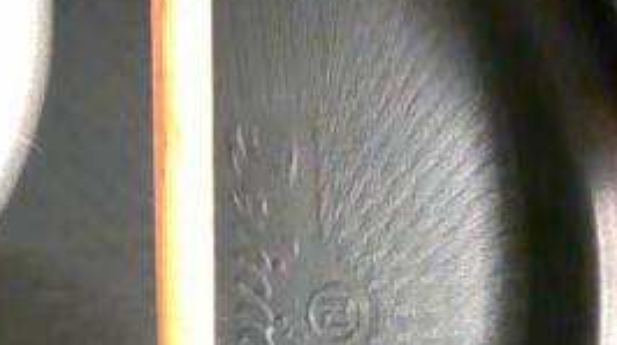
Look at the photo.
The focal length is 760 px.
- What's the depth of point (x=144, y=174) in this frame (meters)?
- 0.166 metres
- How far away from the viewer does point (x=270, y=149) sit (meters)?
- 0.171 metres
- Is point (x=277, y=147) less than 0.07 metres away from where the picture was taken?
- No
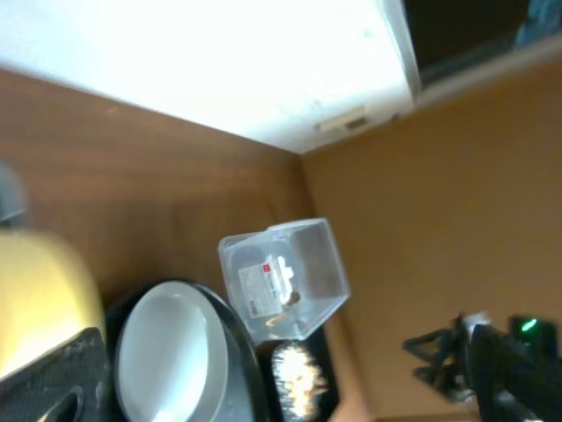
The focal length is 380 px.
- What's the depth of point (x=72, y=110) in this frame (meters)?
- 0.459 metres
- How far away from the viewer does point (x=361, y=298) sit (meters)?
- 1.112 metres
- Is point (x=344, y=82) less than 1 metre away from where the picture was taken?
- Yes
